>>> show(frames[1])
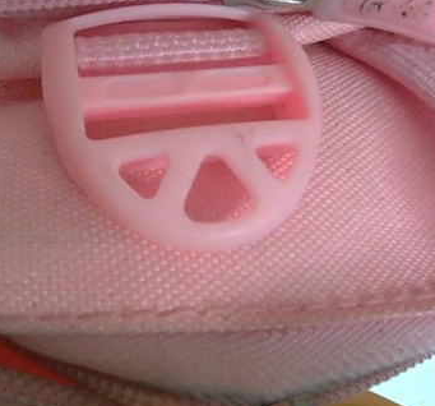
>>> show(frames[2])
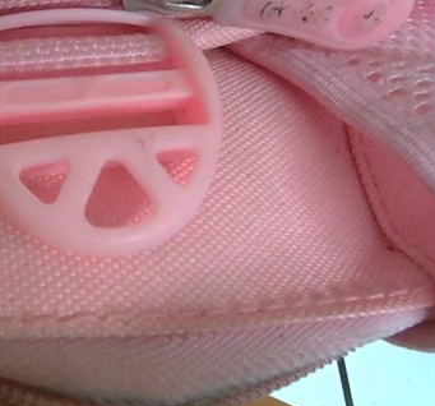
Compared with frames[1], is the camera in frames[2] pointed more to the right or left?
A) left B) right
B
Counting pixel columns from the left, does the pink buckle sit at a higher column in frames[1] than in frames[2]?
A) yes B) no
A
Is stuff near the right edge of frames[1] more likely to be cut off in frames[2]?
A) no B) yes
A
